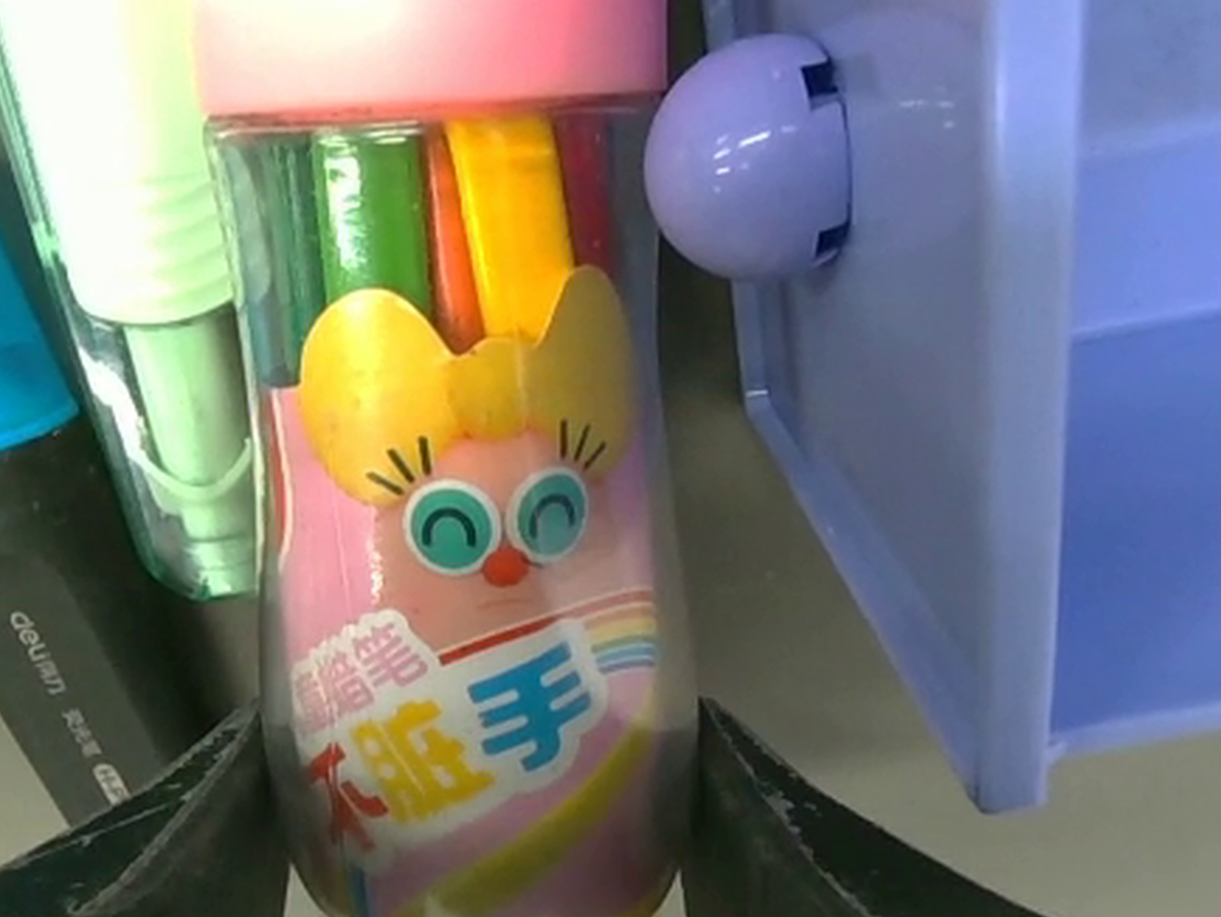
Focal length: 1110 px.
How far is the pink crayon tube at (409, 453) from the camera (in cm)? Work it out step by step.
True size ≈ 4.1 cm
Edge pixels: (259, 459), (663, 443)
Apparent size = sqrt((663 - 259)^2 + (459 - 443)^2) = 404 px
Depth = focal length * true size / apparent size = 1110 * 4.1 / 404 = 11.3 cm
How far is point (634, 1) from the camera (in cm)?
9.6
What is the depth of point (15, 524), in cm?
12.8
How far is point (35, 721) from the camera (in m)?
0.141
